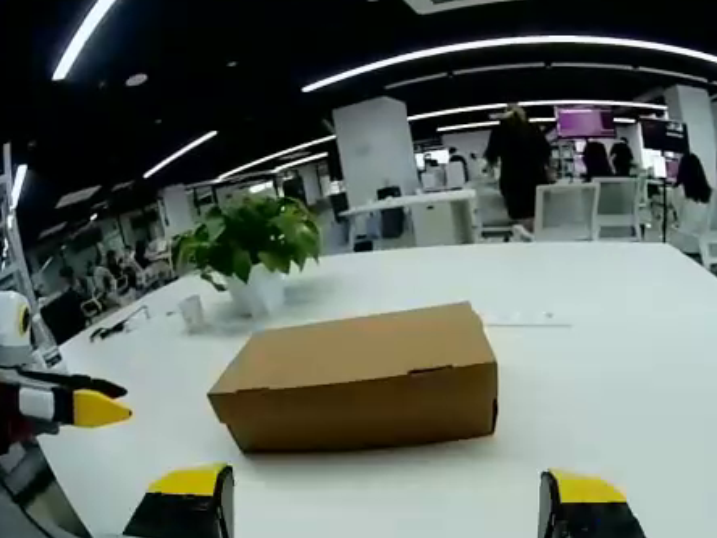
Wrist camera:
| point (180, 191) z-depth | 224.1 in |
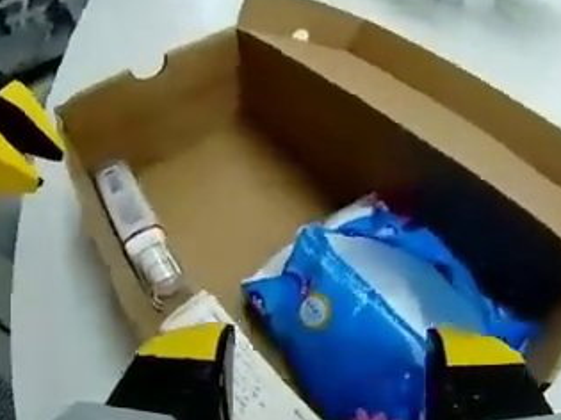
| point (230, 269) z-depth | 9.3 in |
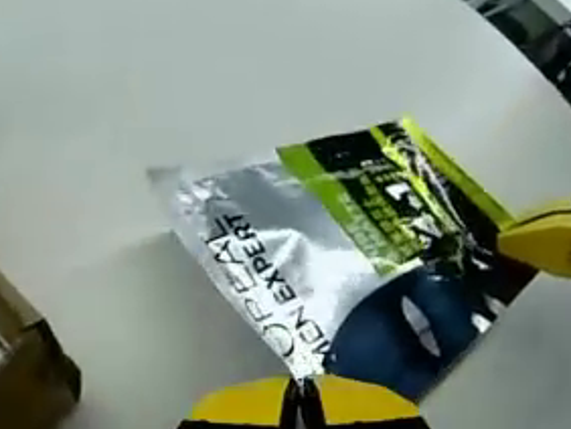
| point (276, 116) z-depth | 9.6 in |
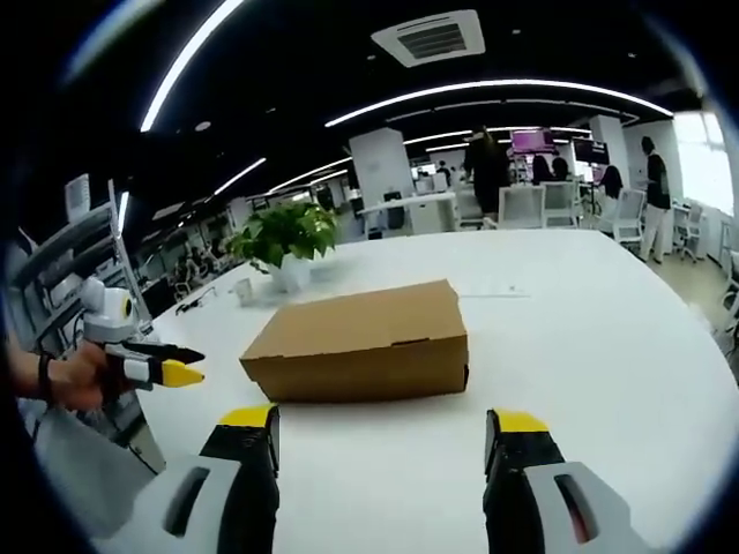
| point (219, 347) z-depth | 20.7 in |
